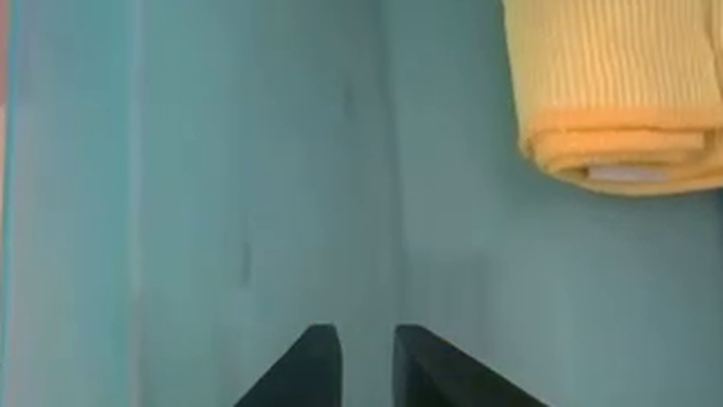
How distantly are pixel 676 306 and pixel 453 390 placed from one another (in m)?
0.14

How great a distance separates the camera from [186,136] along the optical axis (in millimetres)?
221

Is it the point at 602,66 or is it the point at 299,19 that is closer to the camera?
the point at 602,66

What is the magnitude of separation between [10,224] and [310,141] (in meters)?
0.10

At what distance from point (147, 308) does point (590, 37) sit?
14.1cm

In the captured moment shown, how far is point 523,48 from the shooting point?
199 mm

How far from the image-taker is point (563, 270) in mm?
209

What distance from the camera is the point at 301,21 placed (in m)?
0.23

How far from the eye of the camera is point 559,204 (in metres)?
0.21

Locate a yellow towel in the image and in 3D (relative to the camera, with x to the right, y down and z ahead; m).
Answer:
(649, 19), at (0.071, -0.046, 0.191)

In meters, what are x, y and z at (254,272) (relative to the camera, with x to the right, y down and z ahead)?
(-0.032, 0.020, 0.211)

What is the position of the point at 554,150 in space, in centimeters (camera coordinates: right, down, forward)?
(4.8, -1.3, 19.1)

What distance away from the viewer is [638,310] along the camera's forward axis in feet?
0.68

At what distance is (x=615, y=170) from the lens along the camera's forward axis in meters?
0.20

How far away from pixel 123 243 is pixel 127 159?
2.6cm

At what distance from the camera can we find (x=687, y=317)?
20.5 centimetres
